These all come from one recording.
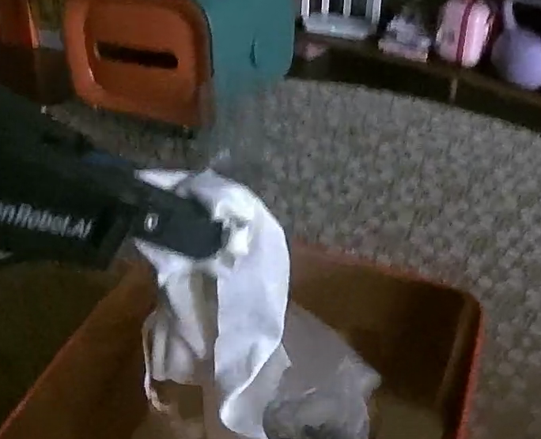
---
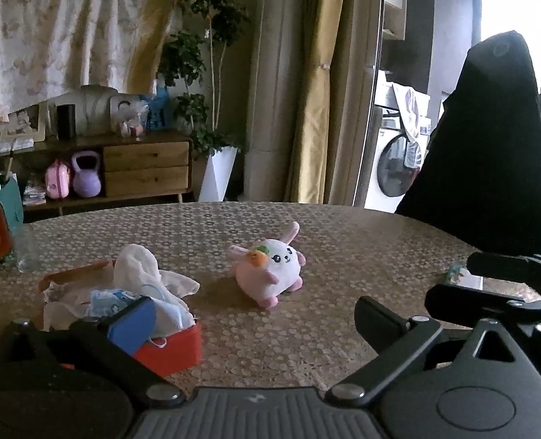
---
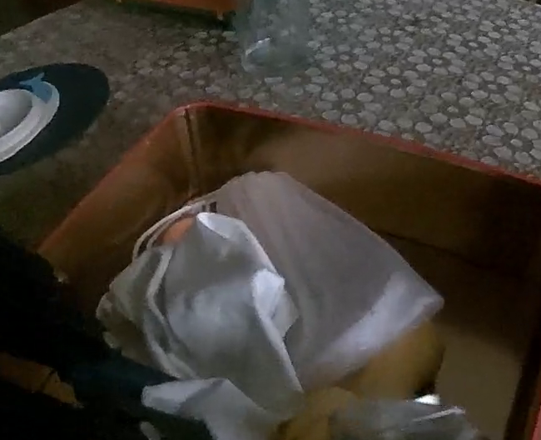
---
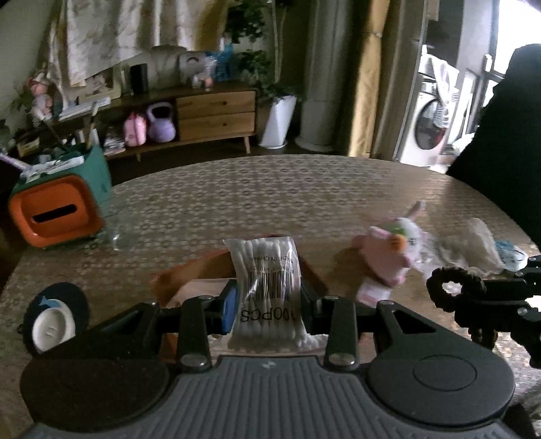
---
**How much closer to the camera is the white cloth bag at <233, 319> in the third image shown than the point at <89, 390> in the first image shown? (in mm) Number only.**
66

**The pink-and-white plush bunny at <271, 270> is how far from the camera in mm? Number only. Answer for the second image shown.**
443

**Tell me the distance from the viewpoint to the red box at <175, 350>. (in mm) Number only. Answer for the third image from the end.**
313

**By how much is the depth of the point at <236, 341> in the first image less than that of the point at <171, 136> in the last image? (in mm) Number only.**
1222

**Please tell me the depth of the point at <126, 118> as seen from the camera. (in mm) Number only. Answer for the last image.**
1378

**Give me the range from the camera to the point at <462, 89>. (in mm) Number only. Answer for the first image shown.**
1746

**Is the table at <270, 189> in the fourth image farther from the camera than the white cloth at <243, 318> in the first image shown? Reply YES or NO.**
YES

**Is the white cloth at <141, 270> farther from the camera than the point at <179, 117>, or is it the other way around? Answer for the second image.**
point at <179, 117>

